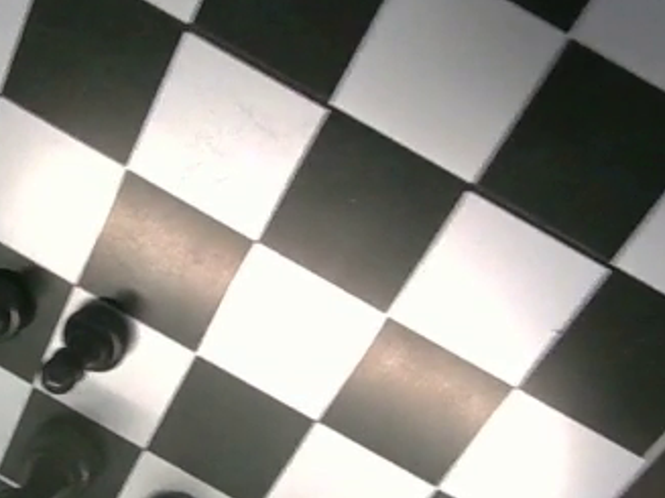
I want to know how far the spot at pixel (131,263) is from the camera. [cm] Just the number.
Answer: 17.4
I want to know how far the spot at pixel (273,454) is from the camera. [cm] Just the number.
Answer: 18.6
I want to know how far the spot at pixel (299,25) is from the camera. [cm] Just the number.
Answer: 15.1
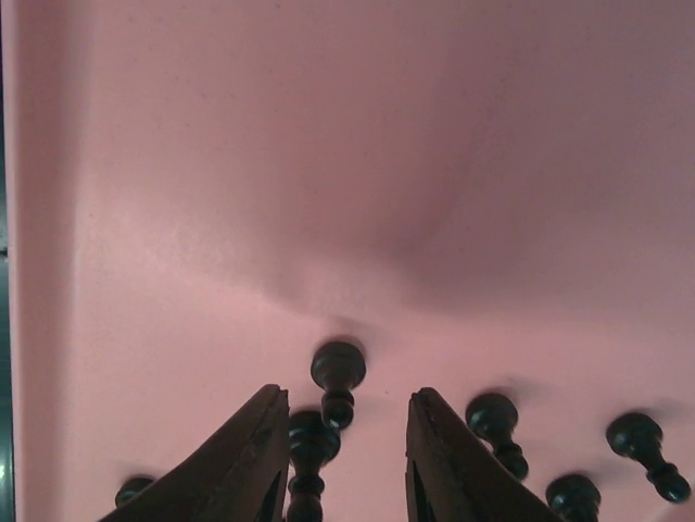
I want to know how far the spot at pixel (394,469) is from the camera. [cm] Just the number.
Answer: 14.3
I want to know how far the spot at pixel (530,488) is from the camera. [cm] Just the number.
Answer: 14.8
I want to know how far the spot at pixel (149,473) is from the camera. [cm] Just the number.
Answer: 14.3
